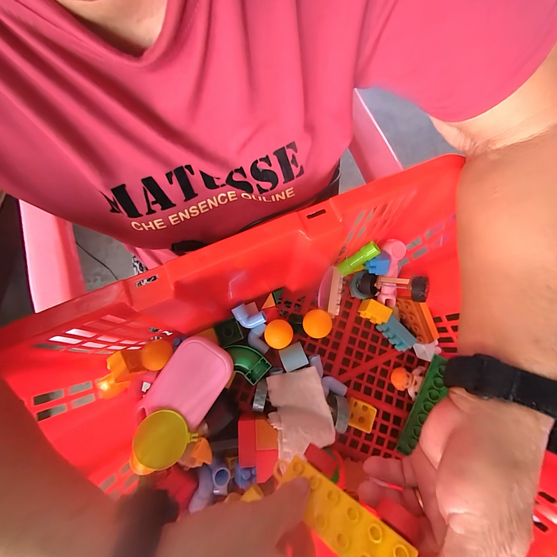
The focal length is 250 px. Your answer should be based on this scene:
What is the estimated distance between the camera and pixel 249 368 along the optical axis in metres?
0.310

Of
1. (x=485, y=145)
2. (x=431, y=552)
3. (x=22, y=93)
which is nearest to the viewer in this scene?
(x=22, y=93)

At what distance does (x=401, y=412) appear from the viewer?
326 millimetres

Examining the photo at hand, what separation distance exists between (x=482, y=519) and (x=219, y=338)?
0.884 feet

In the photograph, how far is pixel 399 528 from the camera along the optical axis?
0.546 ft

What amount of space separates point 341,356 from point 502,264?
21.5 cm

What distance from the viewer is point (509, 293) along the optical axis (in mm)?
168

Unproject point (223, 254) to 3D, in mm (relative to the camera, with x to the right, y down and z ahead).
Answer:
(-46, -20, 209)

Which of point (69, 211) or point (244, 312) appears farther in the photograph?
point (244, 312)

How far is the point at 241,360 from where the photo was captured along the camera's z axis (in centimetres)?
31.2

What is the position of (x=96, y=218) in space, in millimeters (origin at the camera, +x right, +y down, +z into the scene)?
(-163, -53, 223)

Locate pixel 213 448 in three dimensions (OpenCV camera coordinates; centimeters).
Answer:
(-7.5, 19.4, 28.4)

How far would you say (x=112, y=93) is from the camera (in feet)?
0.501

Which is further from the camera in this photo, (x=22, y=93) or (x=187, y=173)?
(x=187, y=173)

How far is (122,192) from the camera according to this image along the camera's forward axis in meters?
0.204

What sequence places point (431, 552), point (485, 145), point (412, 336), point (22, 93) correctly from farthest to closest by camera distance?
point (412, 336) > point (485, 145) > point (431, 552) > point (22, 93)

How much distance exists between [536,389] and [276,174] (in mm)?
237

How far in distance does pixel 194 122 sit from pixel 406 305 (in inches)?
12.07

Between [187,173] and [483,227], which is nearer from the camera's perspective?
[483,227]

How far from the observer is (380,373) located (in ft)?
1.120

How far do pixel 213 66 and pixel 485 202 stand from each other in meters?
0.213

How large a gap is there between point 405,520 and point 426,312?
0.717 feet

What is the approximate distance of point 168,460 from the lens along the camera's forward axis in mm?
276
